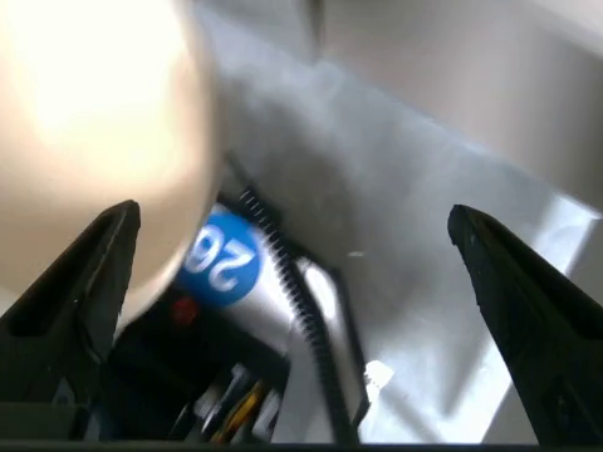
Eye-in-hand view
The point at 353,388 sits 440 mm from the camera.
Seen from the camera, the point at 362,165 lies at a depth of 623 mm.
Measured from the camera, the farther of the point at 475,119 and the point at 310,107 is the point at 310,107.
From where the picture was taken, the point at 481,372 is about 648 mm away.
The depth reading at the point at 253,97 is 627 mm.
